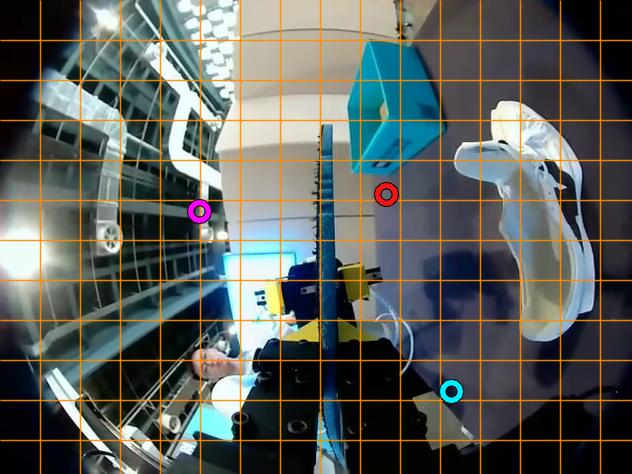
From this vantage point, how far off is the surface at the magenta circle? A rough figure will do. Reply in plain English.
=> The surface at the magenta circle has a depth from the camera of 600 cm.
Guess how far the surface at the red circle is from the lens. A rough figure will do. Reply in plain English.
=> The surface at the red circle sits 76 cm from the camera.
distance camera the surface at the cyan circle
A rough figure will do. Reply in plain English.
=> The surface at the cyan circle has a depth from the camera of 33 cm.
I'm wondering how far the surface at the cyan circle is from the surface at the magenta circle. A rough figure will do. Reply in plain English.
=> The vector from the surface at the magenta circle to the surface at the cyan circle has a length of 747 cm.
